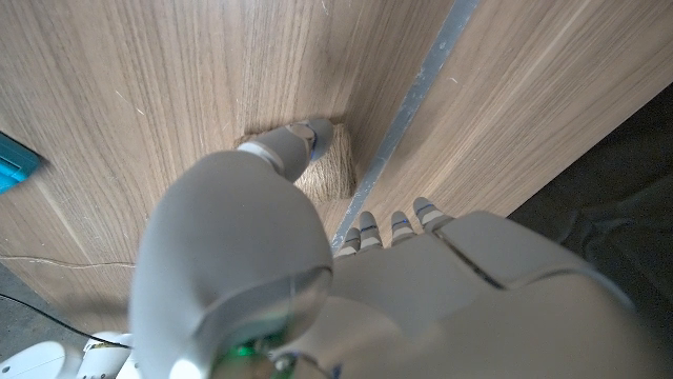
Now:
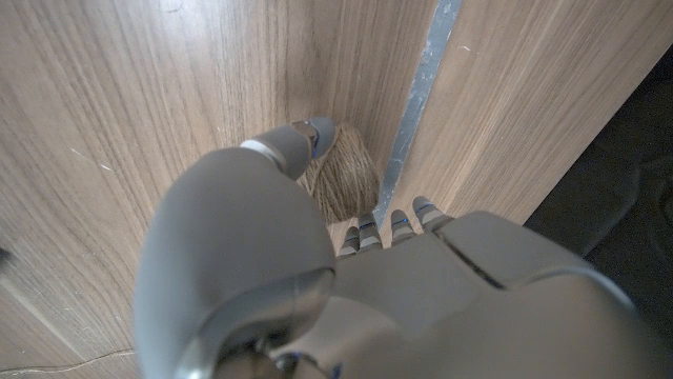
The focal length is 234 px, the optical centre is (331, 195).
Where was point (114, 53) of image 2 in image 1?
[164, 24]
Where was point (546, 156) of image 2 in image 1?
[511, 183]
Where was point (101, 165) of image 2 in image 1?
[137, 109]
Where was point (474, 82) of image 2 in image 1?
[457, 109]
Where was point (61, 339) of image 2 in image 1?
[76, 241]
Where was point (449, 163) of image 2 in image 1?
[426, 170]
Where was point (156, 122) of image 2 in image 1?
[187, 85]
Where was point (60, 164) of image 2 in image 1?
[104, 101]
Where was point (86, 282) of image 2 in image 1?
[106, 200]
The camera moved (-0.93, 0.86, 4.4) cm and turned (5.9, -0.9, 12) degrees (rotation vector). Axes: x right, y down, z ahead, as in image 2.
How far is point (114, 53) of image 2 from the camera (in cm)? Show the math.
In image 1: (164, 24)
Lens distortion: small, but non-square pixels can throw off triangulation
Estimated depth ≈ 14.0 cm
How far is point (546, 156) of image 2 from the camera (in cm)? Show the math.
In image 1: (511, 183)
Lens distortion: small
Corrected for the turn = (511, 183) rotated by (-5.9, 0.9, -12) degrees = (511, 169)
Disparity in x = 511 - 546 = -35 px
Pixels from centre = 511 - 331 = 180 px
Depth = (focal length × move right - pixels from centre × move ahead) / disparity = (234 × (-0.93) - 180 × 4.4) / (-35) = (-217.62 - 792) / (-35) = -1009.62 / (-35) = 28.8 cm
